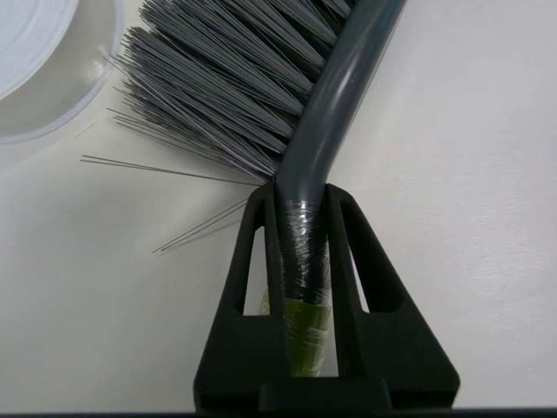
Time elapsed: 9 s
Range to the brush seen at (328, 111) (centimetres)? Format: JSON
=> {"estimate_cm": 12.3}
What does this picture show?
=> A black gripper is around the handle of a brush with dark grey bristles, over a pale surface.
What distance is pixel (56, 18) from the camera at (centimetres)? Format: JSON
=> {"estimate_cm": 13.1}
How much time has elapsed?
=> 9 s
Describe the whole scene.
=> A dark brush with long grey bristles lies across a whitish surface, with its handle between the black fingers of a gripper. Part of the handle is wrapped in clear film or tape, and its lower end looks yellow-green. A round, whitish translucent object is partly visible in the top left corner.
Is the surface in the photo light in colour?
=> Yes, it is.
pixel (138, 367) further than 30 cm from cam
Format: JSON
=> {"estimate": false}
